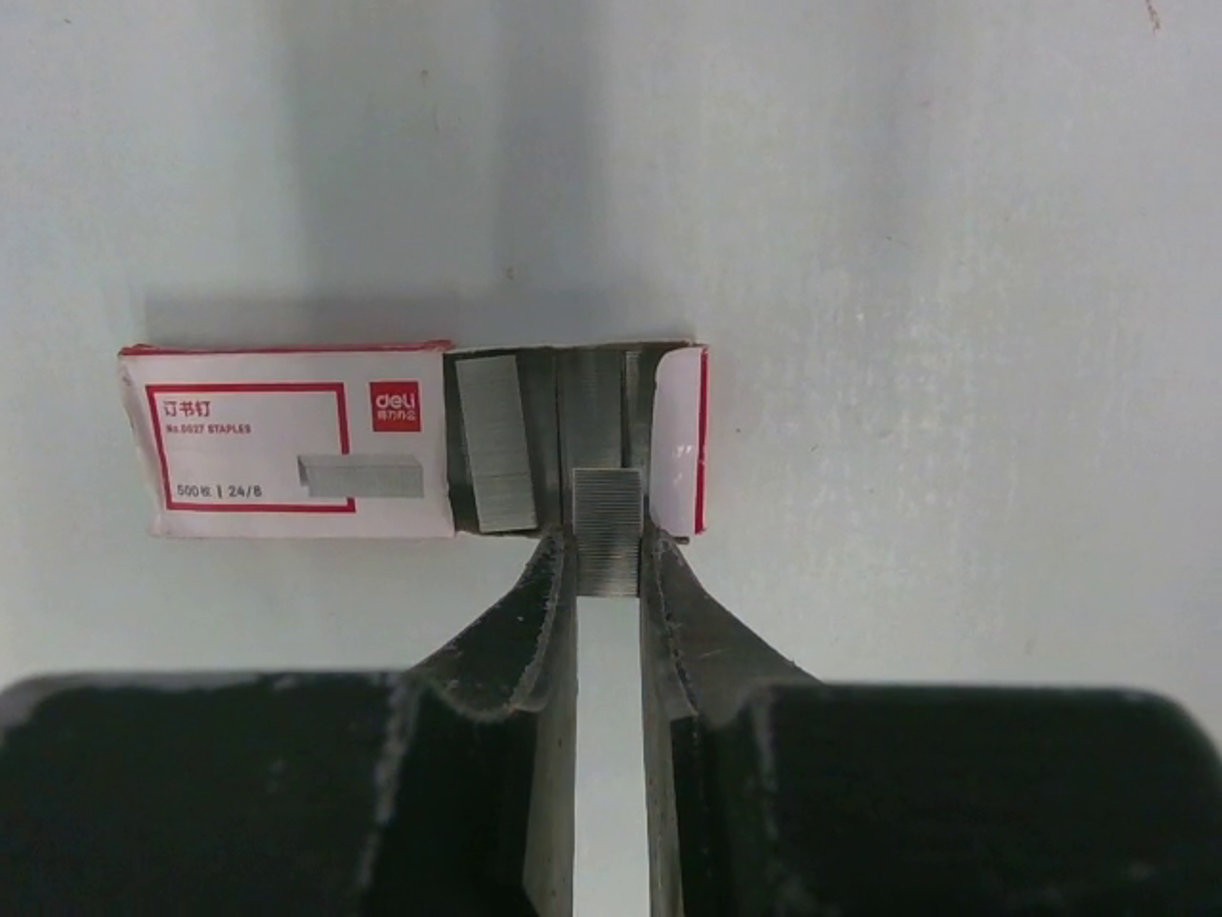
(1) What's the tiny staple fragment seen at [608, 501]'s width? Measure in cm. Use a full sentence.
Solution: Edge to edge, the tiny staple fragment seen at [608, 501] spans 1.2 centimetres.
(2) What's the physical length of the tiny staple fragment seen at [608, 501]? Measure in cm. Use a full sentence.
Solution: Based on the photo, the length of the tiny staple fragment seen at [608, 501] is estimated at 2.4 centimetres.
